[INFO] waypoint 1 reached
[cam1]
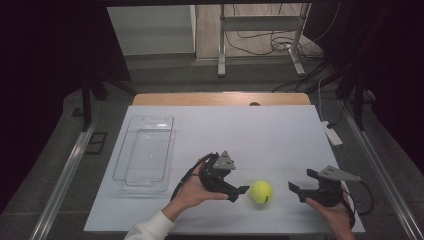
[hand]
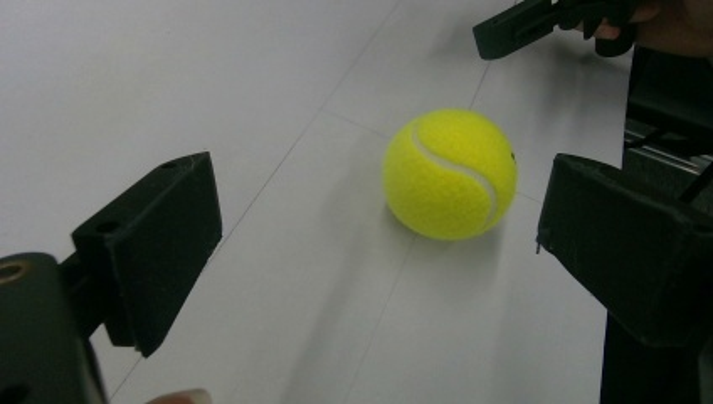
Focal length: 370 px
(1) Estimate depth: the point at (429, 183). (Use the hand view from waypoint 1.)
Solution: 16.1 centimeters
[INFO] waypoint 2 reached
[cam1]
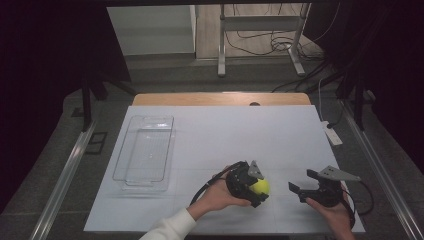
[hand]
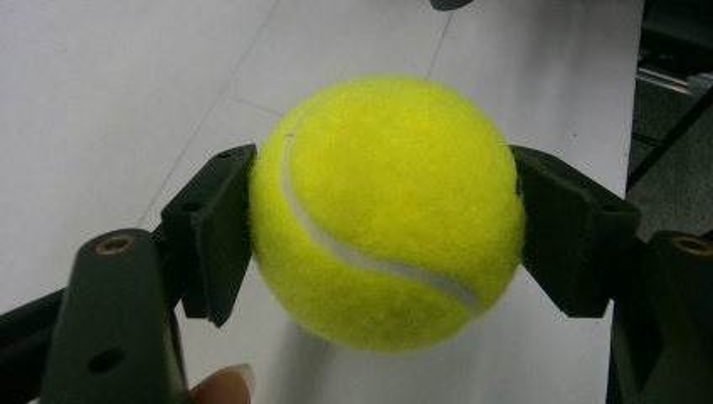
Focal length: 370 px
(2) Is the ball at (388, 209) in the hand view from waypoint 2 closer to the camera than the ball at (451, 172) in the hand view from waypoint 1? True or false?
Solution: true
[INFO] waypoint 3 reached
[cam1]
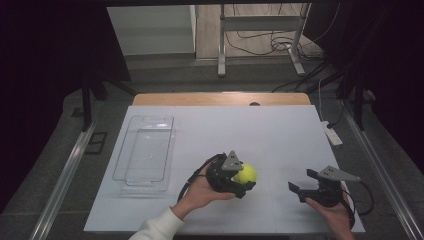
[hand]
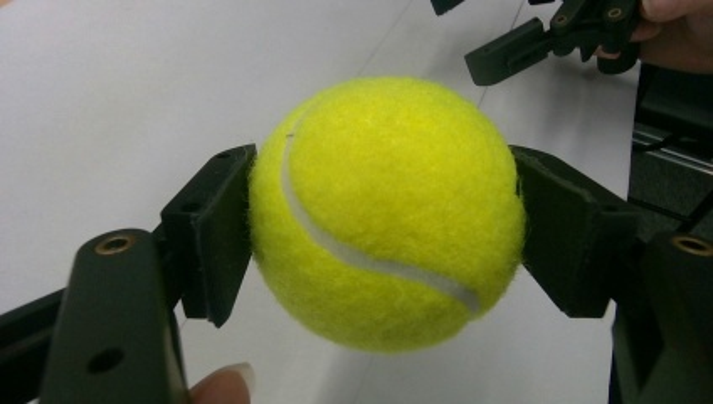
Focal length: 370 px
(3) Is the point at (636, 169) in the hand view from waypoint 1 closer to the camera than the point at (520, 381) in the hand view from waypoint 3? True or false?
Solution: false
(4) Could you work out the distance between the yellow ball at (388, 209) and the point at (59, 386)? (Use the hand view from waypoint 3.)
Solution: 6.0 centimeters
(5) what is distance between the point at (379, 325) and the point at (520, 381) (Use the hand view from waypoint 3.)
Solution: 13.4 centimeters
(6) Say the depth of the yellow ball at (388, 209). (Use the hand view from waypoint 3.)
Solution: 7.9 centimeters
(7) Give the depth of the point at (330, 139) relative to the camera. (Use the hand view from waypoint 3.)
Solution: 8.4 centimeters
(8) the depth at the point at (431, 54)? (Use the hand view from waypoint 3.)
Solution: 30.1 centimeters
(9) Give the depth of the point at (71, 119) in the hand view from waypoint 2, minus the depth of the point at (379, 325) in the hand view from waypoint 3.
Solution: 8.6 centimeters
